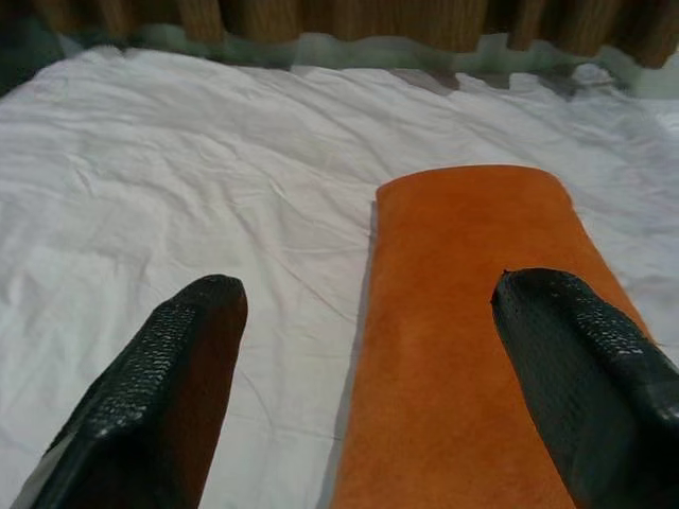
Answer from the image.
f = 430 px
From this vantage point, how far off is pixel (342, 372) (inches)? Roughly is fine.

around 16 in

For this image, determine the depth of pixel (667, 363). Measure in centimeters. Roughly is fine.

around 6 cm

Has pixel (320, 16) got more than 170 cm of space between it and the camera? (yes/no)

no

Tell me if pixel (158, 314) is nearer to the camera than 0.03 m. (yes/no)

no

